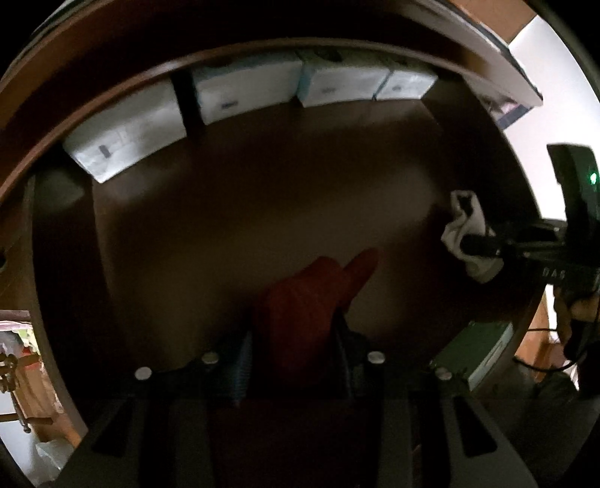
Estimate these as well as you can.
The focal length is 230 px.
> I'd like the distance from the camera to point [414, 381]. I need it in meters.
around 0.063 m
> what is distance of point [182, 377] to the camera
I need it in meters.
around 0.065 m
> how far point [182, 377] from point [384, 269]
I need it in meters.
around 0.191 m
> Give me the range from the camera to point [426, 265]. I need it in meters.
around 0.218 m
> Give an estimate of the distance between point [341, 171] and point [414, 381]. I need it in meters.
around 0.199 m
